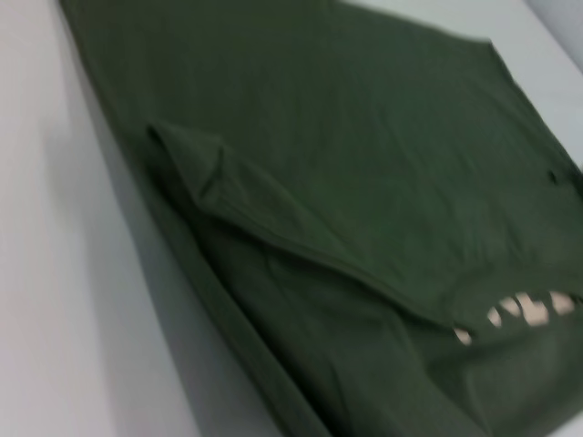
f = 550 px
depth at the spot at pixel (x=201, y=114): 32 cm.
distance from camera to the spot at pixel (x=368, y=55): 48 cm.
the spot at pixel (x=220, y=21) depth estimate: 39 cm.
